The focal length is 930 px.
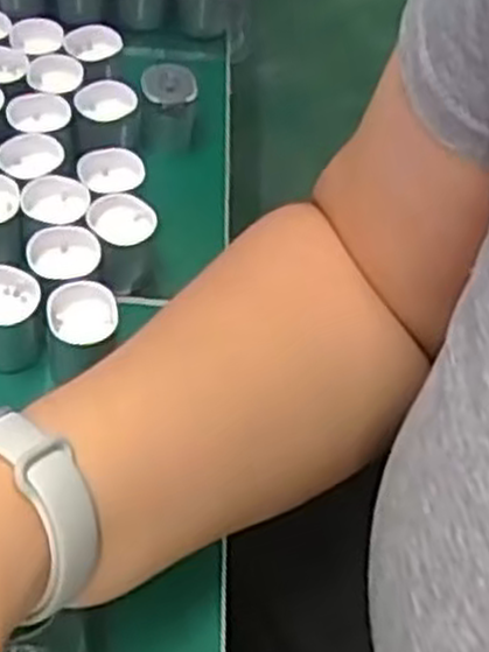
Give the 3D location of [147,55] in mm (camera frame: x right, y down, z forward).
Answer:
(-56, -158, 526)

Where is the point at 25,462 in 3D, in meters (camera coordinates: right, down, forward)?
(-0.060, 0.037, 0.256)

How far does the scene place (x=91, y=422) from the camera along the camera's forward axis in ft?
0.93

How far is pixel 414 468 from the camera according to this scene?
0.894 ft

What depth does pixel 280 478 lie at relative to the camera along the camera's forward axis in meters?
0.34

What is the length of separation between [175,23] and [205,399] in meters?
0.31

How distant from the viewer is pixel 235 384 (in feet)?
1.02

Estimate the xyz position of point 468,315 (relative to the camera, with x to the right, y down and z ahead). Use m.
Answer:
(0.062, -0.004, 0.265)

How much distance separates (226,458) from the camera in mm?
317

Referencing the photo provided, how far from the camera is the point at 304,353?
13.16 inches

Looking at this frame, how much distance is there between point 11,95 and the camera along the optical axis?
44.2 centimetres

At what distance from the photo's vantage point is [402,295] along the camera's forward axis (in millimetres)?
350

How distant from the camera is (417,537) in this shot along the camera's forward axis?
0.26 metres
